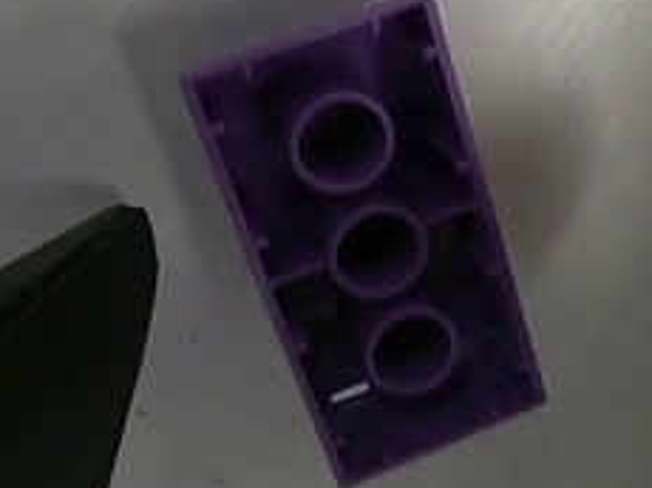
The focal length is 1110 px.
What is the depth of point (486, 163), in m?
0.166
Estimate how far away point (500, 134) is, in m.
0.165
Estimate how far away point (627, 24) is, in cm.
16.6
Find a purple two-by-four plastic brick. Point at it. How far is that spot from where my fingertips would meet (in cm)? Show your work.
Where the fingertips would meet: at (404, 234), depth ≈ 14.9 cm
Purple two-by-four plastic brick: at (333, 129), depth ≈ 14.0 cm
Ahead = object depth − fingertip depth = 14.0 − 14.9 = -0.9 cm
Right of the fingertips ≈ -0.9 cm
Down from the fingertips ≈ -1.4 cm
Straight-line distance = √(ahead² + right² + down²) = √((-0.9)² + (-0.9)² + (-1.4)²) = 1.9 cm
